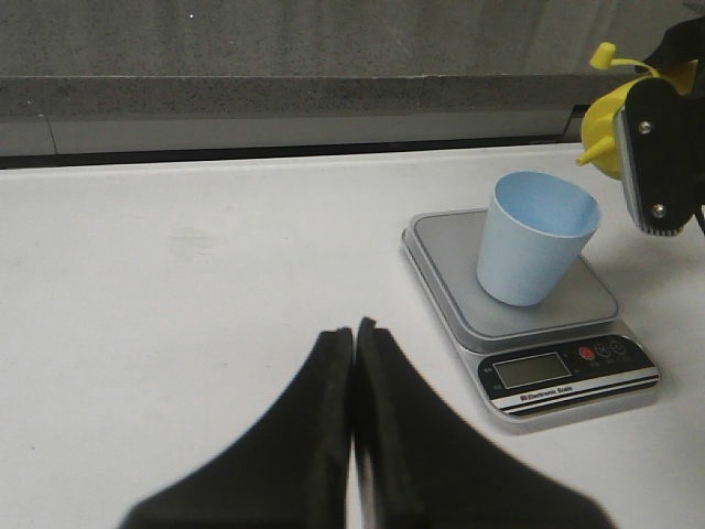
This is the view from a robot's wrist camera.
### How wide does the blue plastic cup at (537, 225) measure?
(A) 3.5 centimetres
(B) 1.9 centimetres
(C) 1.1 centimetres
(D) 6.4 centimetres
D

